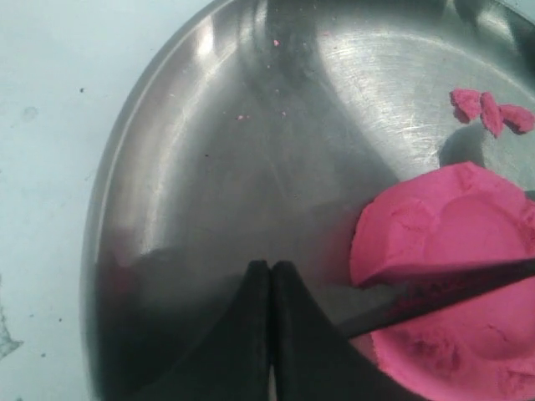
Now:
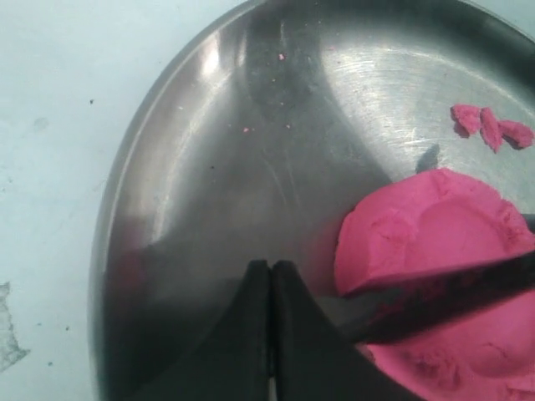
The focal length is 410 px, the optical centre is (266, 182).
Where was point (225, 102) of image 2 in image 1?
[218, 89]
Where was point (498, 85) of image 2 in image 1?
[498, 69]
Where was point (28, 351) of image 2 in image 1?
[20, 342]
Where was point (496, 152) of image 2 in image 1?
[496, 137]
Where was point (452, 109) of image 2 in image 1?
[452, 93]
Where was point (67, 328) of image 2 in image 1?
[60, 320]
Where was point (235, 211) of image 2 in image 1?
[230, 200]
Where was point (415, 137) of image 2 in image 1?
[414, 123]
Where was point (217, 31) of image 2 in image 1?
[210, 15]
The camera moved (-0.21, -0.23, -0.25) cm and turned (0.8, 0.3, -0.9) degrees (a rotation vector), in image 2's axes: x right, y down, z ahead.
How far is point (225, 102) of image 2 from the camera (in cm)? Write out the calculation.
Match in image 1: (218, 89)
Lens distortion: small
With the camera's turn undone = (218, 89) rotated by (-0.8, -0.3, 0.9) degrees = (217, 94)
Disparity in x = 217 − 225 = -8 px, too small to triangulate
Depth by eye ≈ 14.9 cm
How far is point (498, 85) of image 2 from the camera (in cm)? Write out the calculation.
Match in image 1: (498, 69)
Lens distortion: small
With the camera's turn undone = (498, 69) rotated by (-0.8, -0.3, 0.9) degrees = (496, 79)
Disparity in y = 79 − 85 = -6 px, too small to triangulate
Depth by eye ≈ 20.7 cm
